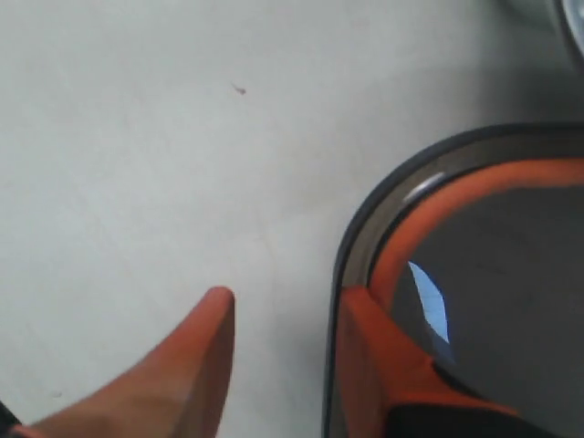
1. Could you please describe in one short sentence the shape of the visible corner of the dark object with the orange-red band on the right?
The corner is rounded.
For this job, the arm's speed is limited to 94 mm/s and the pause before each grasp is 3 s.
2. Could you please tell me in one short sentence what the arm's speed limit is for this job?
The arm's speed limit is 94 mm/s.
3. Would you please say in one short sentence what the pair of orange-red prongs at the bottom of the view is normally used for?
They are normally used for grasping and holding objects.
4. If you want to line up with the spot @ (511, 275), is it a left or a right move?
right
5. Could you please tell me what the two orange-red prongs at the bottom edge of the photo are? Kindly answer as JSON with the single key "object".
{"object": "gripper fingers"}
